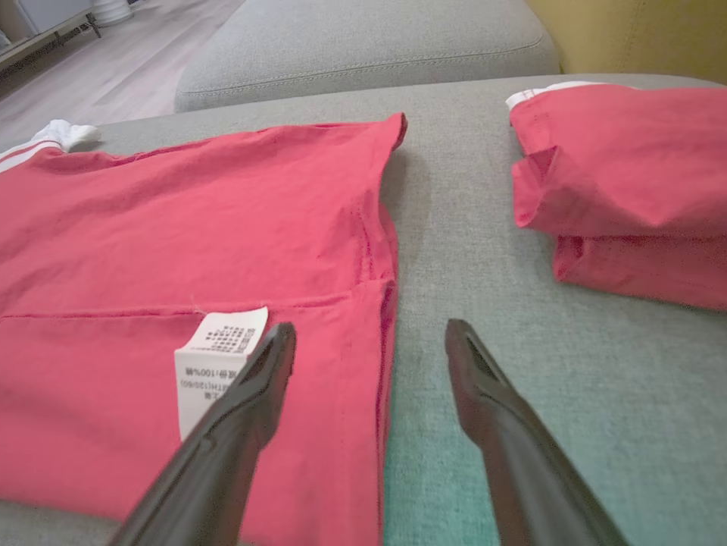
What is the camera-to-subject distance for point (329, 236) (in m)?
0.19

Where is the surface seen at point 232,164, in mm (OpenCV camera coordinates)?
(-83, -69, 242)

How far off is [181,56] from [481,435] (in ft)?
7.49

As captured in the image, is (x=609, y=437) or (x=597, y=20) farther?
(x=597, y=20)

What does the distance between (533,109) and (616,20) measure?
1.167 ft

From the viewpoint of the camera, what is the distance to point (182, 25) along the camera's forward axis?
91.54 inches

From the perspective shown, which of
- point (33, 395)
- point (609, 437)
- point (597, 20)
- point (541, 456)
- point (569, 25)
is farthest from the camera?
point (569, 25)

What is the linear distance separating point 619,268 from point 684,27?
40.0 centimetres

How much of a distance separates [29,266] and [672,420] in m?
0.32

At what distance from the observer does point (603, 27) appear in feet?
1.42

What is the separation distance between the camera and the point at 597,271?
0.15m

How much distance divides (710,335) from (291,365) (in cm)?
16.0

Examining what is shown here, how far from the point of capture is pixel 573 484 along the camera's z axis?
2.22 inches

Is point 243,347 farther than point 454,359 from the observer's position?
Yes

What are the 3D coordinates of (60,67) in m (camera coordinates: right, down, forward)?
(-1.713, -1.159, 2.127)

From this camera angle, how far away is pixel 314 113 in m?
0.31

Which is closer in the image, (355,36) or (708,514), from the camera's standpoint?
(708,514)

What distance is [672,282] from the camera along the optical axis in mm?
143

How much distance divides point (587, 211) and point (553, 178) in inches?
0.69

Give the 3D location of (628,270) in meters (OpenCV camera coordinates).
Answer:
(0.106, -0.001, 0.148)

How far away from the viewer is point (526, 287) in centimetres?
16.2

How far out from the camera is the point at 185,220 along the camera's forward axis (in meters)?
0.22

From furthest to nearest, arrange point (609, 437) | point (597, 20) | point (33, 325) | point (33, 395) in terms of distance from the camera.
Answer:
point (597, 20), point (33, 325), point (33, 395), point (609, 437)
